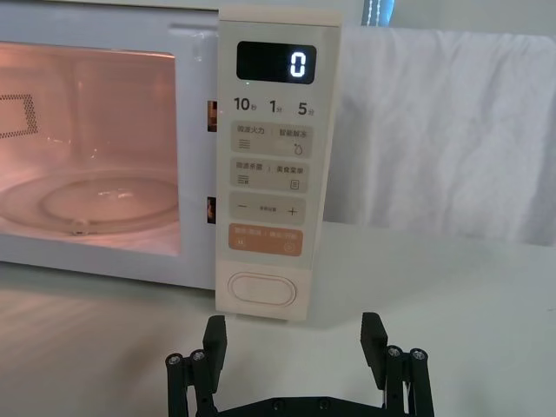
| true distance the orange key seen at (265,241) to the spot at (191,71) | 0.135 m |
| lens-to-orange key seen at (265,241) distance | 0.271 m |
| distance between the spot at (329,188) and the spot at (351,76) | 0.193 m |
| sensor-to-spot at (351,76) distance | 0.553 m |
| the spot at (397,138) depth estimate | 0.573 m |
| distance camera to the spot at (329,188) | 0.619 m |
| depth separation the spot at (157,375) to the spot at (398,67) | 0.291 m |
